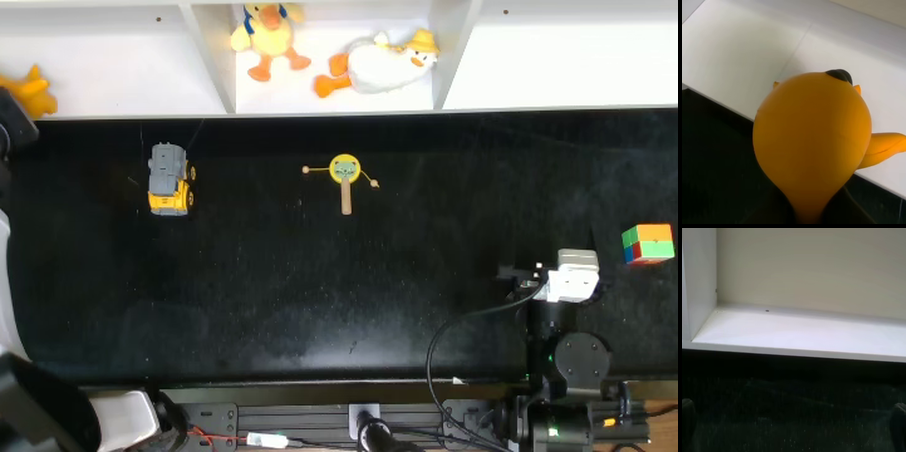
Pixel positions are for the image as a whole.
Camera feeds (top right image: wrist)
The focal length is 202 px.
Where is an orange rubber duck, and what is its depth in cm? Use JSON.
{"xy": [812, 140], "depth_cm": 7.0}
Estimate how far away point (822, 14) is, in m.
0.28
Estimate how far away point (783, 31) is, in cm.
27.1
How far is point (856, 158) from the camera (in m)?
0.07
